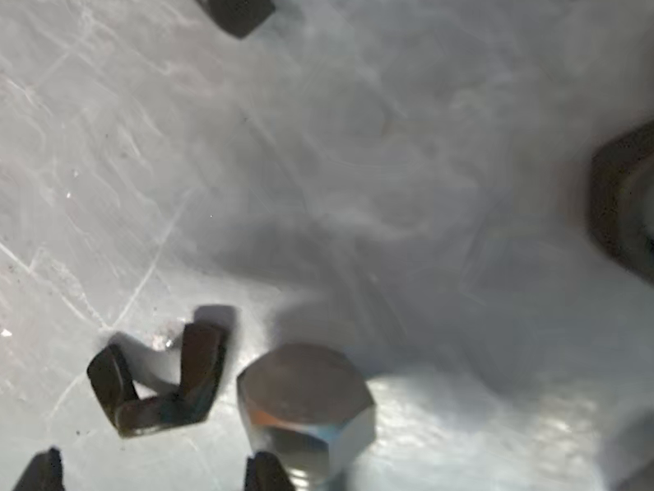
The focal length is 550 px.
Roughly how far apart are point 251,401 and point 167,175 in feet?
0.158

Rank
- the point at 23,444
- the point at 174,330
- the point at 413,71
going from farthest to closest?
the point at 23,444
the point at 174,330
the point at 413,71

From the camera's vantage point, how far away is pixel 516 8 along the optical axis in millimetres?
103

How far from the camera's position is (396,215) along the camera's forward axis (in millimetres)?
117

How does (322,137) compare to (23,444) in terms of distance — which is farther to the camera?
(23,444)

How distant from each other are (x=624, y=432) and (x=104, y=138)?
0.369 feet

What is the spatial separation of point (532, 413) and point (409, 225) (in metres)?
0.039

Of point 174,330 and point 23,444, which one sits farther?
point 23,444

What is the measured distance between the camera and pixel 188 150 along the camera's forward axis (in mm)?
119

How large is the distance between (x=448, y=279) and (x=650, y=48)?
1.85 inches

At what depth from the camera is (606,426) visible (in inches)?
4.82

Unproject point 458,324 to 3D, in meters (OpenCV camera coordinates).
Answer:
(0.023, 0.013, 0.121)

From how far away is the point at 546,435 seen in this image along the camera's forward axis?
124 mm

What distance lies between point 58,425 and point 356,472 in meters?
0.080

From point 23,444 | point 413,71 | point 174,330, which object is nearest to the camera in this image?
point 413,71

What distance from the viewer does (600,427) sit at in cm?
12.3

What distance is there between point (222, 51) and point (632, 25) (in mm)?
68

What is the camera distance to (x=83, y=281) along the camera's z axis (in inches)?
5.25

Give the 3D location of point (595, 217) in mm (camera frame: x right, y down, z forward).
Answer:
(41, -5, 108)

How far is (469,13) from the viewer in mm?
104

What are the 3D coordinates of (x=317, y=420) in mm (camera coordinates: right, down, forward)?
(-3, 29, 109)

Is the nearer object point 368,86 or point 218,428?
point 368,86

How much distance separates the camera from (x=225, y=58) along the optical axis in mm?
112
